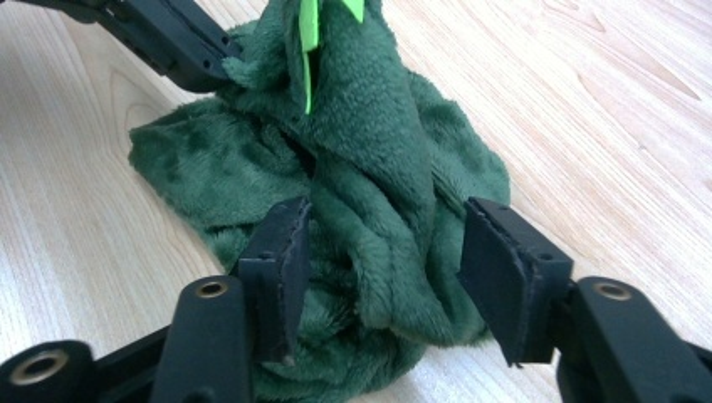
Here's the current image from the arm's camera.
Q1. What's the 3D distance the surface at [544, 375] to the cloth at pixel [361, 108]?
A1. 13.0 cm

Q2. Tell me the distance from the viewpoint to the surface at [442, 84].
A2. 21.6 cm

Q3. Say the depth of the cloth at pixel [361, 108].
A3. 11.7 cm

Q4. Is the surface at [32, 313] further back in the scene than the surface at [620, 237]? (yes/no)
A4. no

